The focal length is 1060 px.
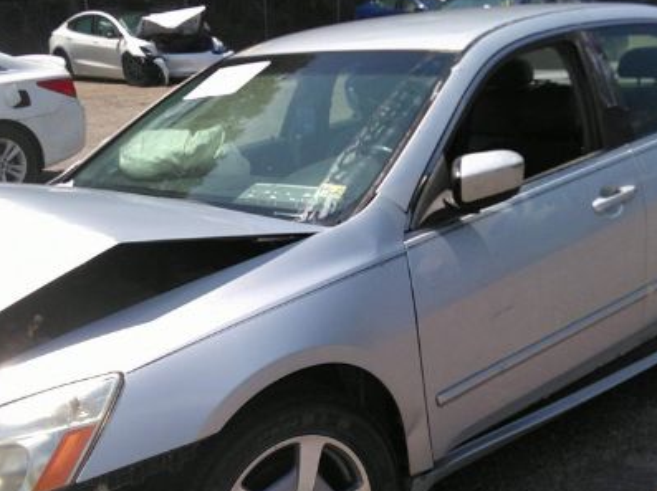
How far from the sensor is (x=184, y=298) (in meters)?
2.84

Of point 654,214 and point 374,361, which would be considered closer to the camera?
point 374,361

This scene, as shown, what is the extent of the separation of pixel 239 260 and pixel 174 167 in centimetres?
98

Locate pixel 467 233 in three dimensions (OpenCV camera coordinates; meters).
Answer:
(0.44, -0.04, 3.36)

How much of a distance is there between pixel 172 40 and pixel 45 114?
35.2ft

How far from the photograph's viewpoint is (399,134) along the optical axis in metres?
3.47

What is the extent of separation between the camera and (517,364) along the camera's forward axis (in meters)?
3.52

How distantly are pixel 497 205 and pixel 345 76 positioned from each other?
783mm

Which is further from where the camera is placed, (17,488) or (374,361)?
(374,361)

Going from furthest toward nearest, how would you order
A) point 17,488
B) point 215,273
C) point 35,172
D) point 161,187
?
point 35,172 → point 161,187 → point 215,273 → point 17,488

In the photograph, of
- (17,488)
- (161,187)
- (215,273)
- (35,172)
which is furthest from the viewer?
(35,172)

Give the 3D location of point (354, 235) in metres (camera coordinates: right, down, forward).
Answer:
(0.08, -0.03, 3.13)

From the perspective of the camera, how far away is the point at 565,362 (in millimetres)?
3747

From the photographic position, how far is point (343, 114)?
371cm

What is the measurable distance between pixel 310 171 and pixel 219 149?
0.50 meters

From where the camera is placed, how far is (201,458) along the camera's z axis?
2635 mm

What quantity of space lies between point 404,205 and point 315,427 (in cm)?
79

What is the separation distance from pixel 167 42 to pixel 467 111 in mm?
16652

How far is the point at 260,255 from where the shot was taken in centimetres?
303

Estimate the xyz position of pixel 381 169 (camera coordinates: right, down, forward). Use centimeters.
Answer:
(17, -24, 336)

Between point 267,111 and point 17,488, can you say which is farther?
point 267,111

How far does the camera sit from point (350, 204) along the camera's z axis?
3268mm

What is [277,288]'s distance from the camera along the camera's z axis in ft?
9.46
